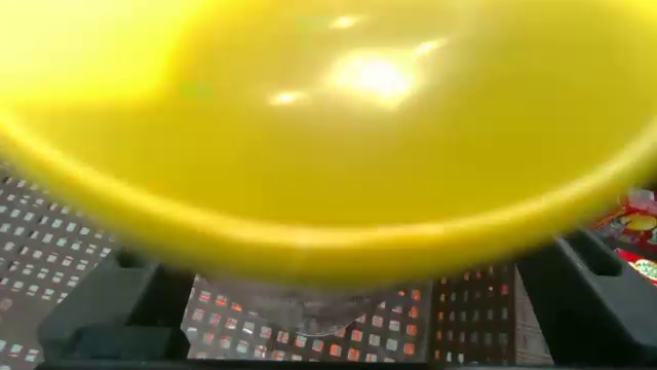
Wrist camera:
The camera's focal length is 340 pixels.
For this image, determine the depth of the spot at pixel 445,323.
Answer:
Around 197 millimetres.
Camera-to-spot at pixel 62,286 range?
Answer:
231 millimetres.
How far apart, point to point, are the spot at pixel 62,286 and the spot at pixel 425,330?
Answer:
About 251 millimetres apart.
Less than 90 millimetres between the lens and the spot at pixel 425,330?
Answer:
no
